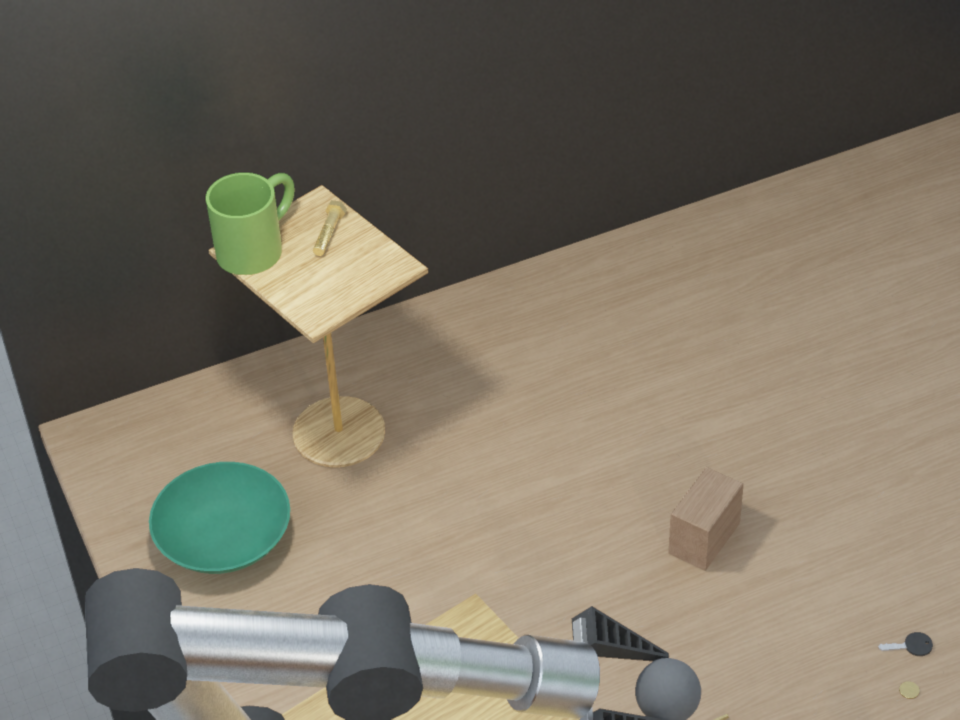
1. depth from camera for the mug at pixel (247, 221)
6.5 feet
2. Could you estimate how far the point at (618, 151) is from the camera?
7.8 feet
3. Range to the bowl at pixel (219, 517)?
7.1 feet
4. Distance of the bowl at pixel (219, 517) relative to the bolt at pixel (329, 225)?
1.1 feet
